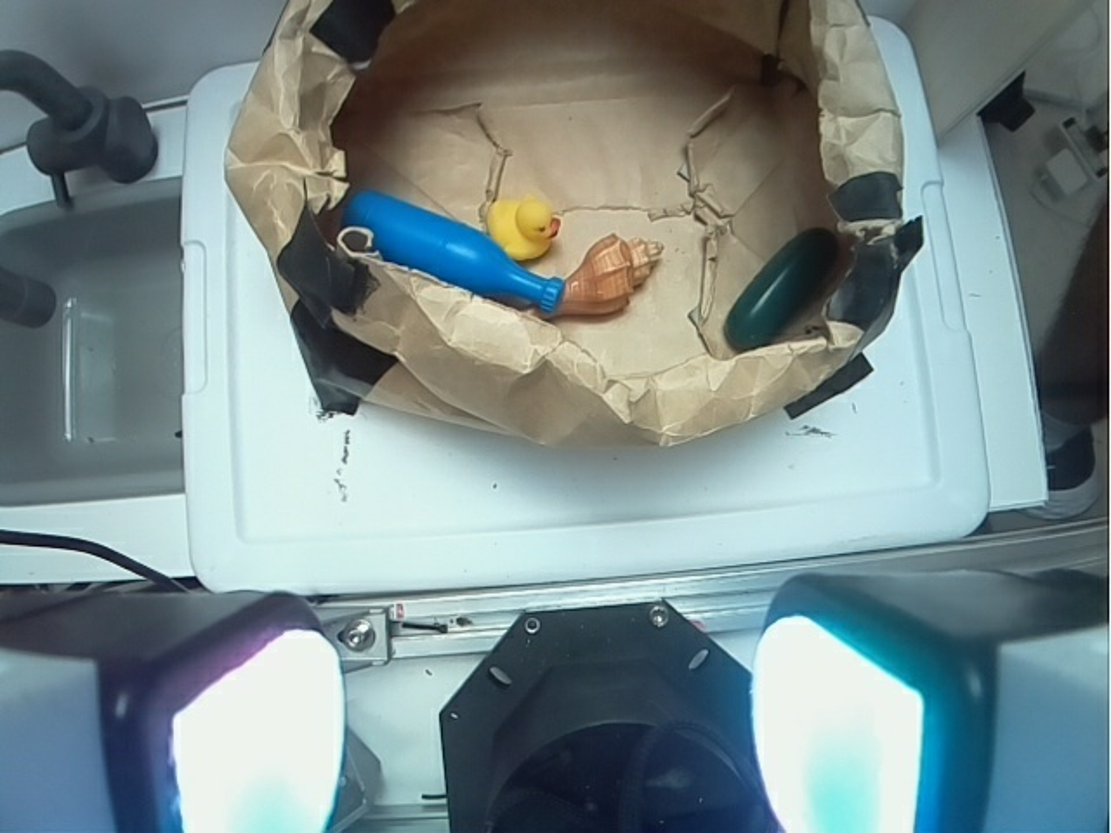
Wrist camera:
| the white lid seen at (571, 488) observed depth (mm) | 289 |
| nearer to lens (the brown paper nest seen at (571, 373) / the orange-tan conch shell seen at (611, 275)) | brown paper nest |
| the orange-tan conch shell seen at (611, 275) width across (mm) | 31 |
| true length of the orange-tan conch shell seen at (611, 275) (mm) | 47 |
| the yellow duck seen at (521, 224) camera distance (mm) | 286 |
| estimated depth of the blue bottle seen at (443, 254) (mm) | 274 |
